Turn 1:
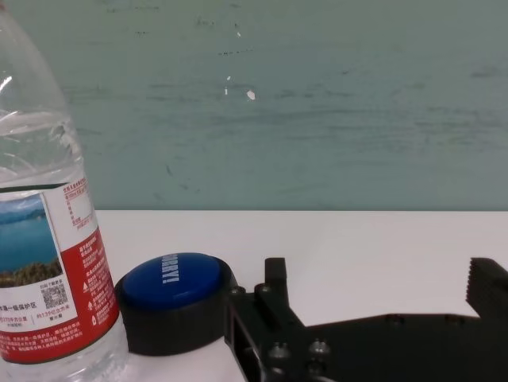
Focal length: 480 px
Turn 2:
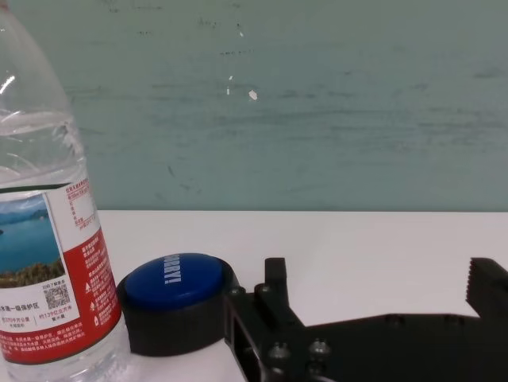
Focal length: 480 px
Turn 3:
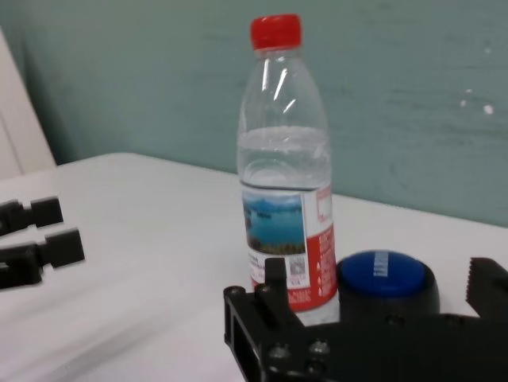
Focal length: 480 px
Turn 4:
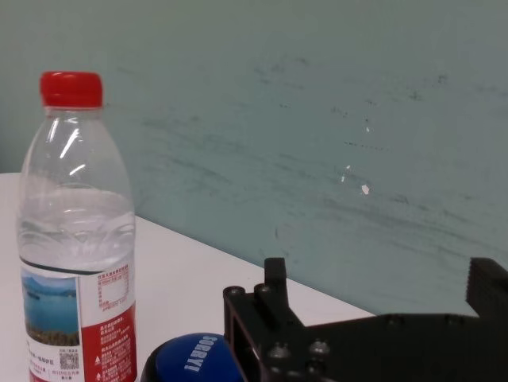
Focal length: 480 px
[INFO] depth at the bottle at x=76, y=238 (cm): 25.8
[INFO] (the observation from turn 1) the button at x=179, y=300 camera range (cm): 28.7
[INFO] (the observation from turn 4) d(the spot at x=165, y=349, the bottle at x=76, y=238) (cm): 12.5
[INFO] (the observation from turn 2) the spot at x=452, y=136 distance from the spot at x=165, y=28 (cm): 29.5
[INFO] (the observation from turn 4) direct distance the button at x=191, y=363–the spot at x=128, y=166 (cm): 46.0
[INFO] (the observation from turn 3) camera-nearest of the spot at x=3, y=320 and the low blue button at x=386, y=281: low blue button at x=386, y=281
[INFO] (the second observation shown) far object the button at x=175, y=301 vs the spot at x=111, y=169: spot at x=111, y=169
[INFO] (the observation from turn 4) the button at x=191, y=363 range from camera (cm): 32.6
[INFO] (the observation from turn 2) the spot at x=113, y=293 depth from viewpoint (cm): 26.4
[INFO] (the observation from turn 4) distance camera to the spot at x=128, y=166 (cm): 73.0
